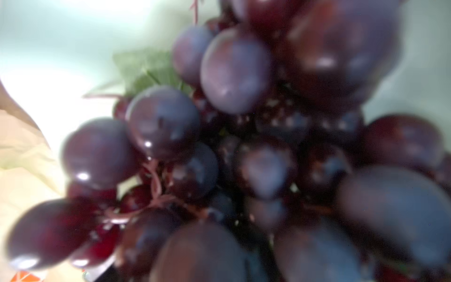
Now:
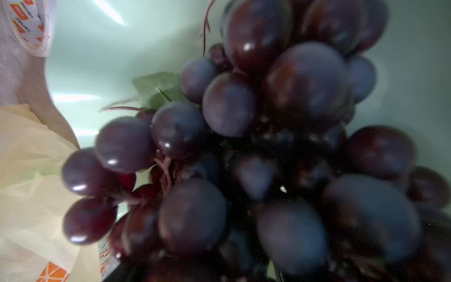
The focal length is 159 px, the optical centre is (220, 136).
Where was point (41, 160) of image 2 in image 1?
[0, 151]
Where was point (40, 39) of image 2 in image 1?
out of view
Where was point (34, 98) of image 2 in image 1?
out of view
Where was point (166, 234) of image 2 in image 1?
moved
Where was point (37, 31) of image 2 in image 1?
out of view
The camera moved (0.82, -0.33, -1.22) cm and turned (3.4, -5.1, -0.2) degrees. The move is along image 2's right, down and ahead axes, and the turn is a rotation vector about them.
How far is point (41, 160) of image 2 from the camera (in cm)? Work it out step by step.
Same point in image 1: (0, 151)
Lens distortion: small
Without the rotation = (0, 151) rotated by (-3.4, 5.1, 0.2) degrees = (36, 158)
Shift in x = 36 − 41 = -5 px, too small to triangulate
Depth ≈ 16.0 cm
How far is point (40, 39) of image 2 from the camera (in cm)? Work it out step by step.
Same point in image 1: out of view, so can't triangulate
Depth ≈ 18.4 cm
